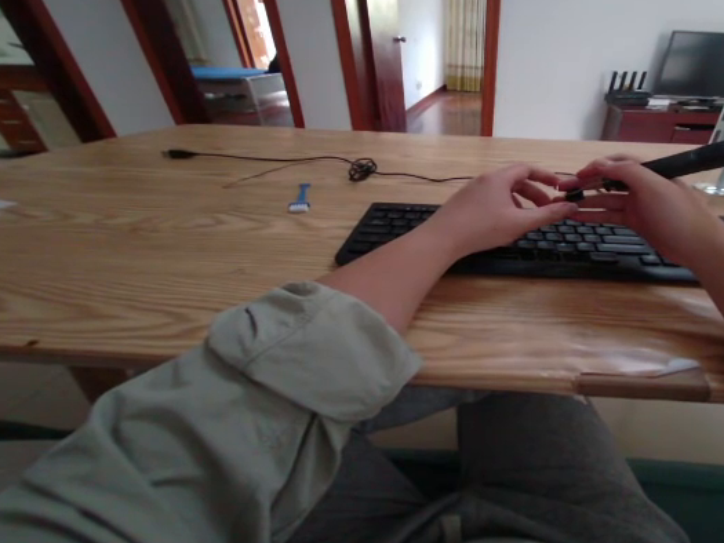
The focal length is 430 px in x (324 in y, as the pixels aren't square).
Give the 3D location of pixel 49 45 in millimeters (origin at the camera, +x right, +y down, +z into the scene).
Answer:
(-1410, -1424, 2386)

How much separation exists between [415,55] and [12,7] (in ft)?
11.407

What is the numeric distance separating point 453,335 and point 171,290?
244 mm

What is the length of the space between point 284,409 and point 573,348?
0.187 m

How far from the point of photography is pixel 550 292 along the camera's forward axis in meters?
0.334

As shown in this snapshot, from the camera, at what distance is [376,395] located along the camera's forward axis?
24.7cm

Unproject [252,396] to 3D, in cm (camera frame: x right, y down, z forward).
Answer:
(-4.7, 7.7, 23.5)

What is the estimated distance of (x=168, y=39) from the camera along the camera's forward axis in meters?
2.733

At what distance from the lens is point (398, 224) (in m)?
0.437

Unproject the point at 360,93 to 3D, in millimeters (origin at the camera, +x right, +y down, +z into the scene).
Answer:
(-3, -1467, 2652)

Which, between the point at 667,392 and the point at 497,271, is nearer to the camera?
the point at 667,392

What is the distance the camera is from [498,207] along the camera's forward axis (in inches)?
12.16

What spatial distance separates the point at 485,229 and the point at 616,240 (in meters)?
0.160

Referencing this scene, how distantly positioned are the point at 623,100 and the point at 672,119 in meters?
0.302

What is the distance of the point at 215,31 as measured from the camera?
589.6cm

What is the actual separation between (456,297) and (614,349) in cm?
13.3

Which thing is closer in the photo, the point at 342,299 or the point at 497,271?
the point at 342,299

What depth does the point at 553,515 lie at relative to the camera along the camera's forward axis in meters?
0.356

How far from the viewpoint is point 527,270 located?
35.8 cm

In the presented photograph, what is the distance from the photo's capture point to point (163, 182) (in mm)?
667
